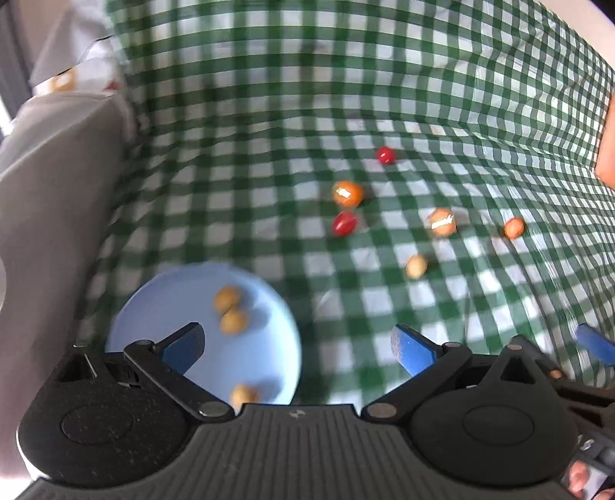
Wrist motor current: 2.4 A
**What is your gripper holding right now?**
Nothing

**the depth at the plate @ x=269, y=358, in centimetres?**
approximately 26.0 centimetres

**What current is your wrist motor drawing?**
My wrist motor is drawing 2.4 A.

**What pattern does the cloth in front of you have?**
Green and white checks

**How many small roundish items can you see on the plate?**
Three

